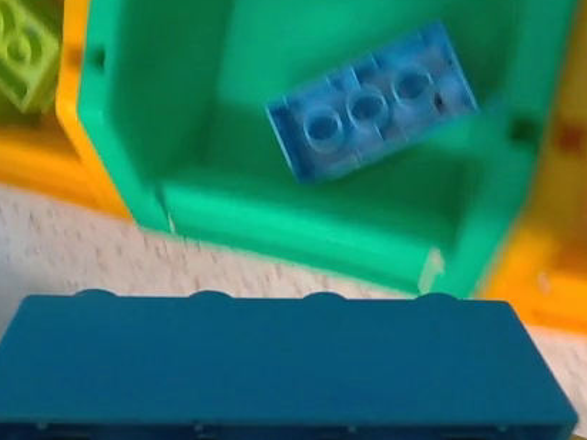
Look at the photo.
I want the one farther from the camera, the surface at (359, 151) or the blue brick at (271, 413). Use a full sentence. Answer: Of the surface at (359, 151) and the blue brick at (271, 413), the camera is farther from the surface at (359, 151).
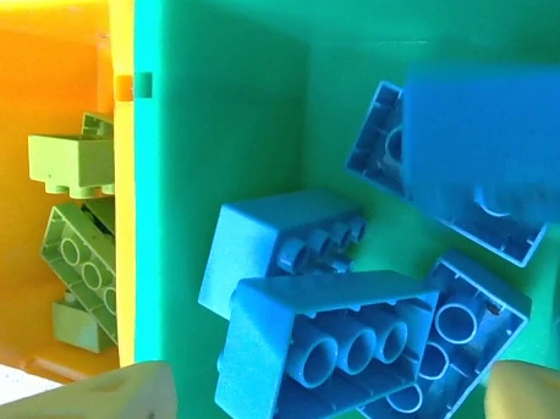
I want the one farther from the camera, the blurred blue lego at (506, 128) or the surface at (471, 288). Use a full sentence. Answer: Of the blurred blue lego at (506, 128) and the surface at (471, 288), the camera is farther from the surface at (471, 288).
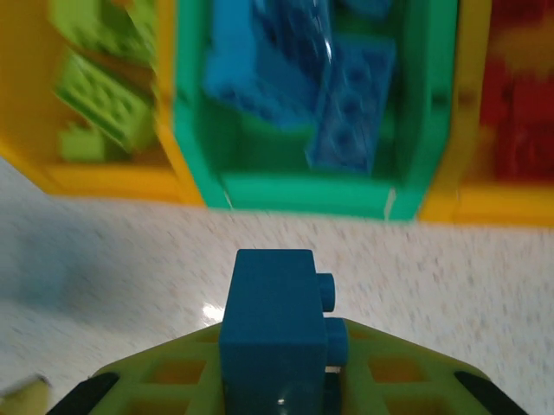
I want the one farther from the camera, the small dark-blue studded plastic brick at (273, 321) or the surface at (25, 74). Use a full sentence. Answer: Of the small dark-blue studded plastic brick at (273, 321) and the surface at (25, 74), the camera is farther from the surface at (25, 74).
